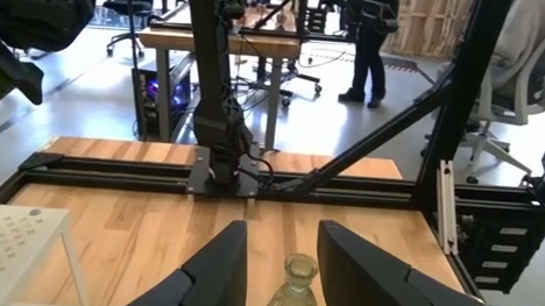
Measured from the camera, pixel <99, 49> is 445.0 cm away.
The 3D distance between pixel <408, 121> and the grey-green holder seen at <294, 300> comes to 35.9 cm.
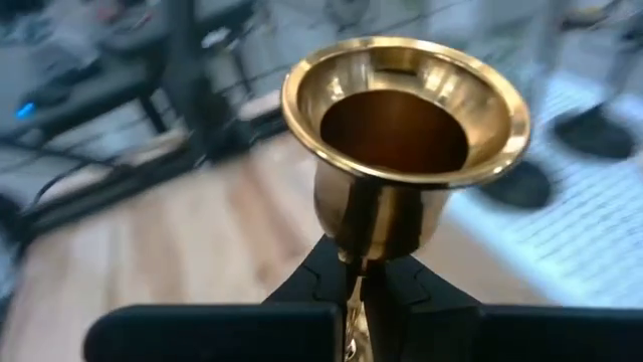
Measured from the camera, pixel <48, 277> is 49.3 cm away.
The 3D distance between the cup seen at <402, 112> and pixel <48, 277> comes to 61.9 cm.
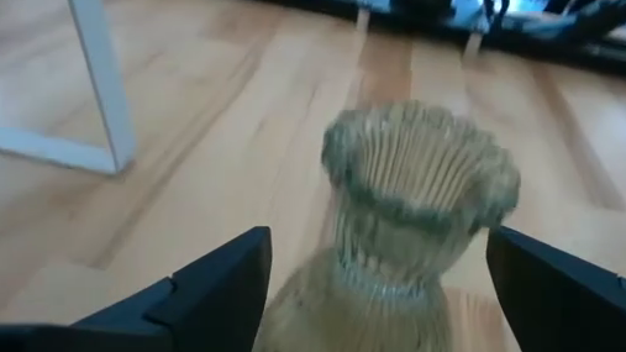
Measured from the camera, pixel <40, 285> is 16.0 cm away.
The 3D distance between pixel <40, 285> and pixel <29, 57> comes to 20.1 cm.
